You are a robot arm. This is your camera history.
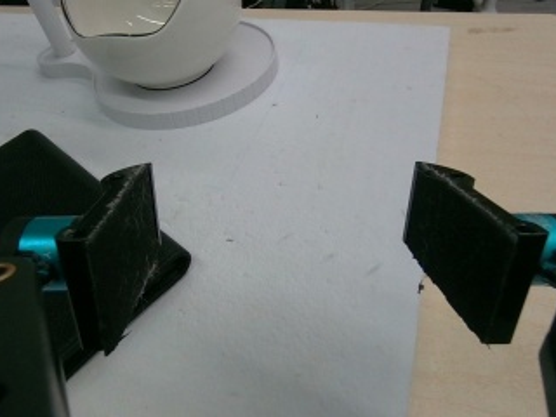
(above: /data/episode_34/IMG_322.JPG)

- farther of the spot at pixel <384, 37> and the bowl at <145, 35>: spot at pixel <384, 37>
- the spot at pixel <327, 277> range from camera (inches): 7.7
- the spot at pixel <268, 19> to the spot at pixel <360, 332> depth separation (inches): 9.3
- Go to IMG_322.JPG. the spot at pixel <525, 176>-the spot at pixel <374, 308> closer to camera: spot at pixel <374, 308>
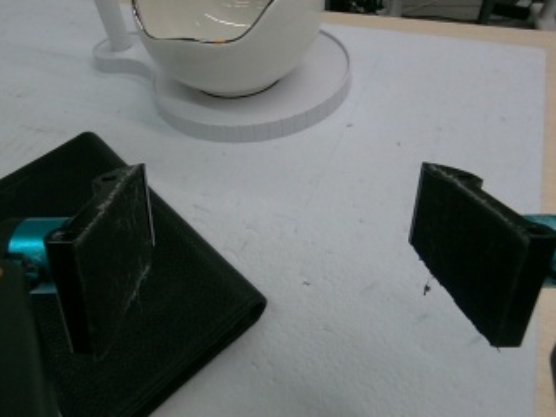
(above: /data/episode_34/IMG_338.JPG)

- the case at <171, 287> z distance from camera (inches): 7.0
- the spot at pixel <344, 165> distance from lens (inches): 9.9
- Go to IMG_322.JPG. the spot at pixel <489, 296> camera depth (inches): 3.2
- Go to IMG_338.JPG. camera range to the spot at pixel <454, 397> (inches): 6.3
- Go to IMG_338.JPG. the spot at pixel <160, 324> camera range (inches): 6.5
